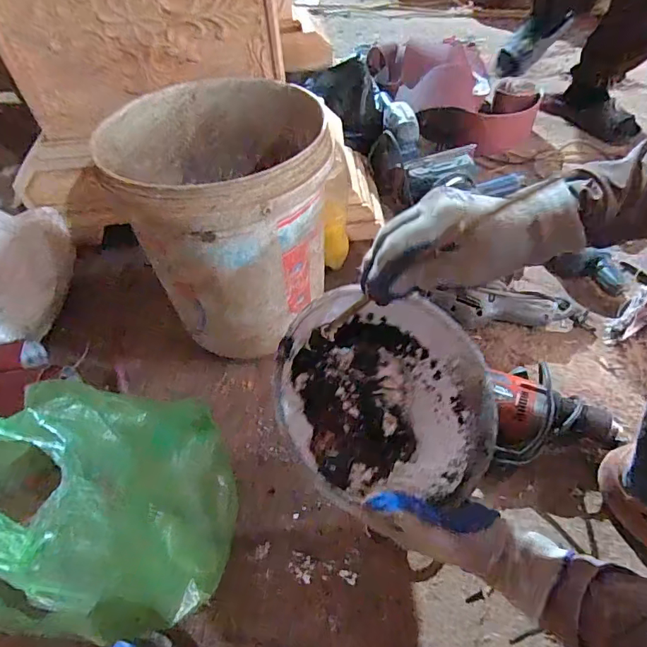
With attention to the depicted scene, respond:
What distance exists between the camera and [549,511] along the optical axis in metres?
0.57

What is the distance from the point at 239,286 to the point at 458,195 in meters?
0.38

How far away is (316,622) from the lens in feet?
1.68

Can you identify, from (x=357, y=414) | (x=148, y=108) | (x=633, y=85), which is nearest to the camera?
(x=357, y=414)

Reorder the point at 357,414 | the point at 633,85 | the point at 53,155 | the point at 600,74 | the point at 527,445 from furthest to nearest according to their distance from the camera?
the point at 633,85, the point at 600,74, the point at 53,155, the point at 527,445, the point at 357,414

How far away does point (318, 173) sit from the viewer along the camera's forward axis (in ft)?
1.89

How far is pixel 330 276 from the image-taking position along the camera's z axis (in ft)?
2.90

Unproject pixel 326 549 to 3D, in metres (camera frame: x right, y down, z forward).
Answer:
(0.004, 0.284, 0.564)

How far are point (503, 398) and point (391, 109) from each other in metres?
0.69

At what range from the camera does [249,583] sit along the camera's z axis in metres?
0.54

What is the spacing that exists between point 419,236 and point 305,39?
1.11m

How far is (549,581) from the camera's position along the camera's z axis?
1.076ft

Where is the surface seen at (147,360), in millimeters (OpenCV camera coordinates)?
(-293, 62, 765)

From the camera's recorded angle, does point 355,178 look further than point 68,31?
Yes

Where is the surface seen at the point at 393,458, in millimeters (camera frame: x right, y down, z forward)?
(68, 131, 436)

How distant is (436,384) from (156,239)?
37.8 centimetres

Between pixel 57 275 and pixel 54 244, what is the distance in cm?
6.6

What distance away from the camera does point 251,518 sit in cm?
58.8

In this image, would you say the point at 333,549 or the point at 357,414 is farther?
the point at 333,549

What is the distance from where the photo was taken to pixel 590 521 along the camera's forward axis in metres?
0.56

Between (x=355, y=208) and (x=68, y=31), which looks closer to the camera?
(x=68, y=31)

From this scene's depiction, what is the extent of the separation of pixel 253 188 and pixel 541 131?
3.241 ft

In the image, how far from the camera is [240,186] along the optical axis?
51.4cm
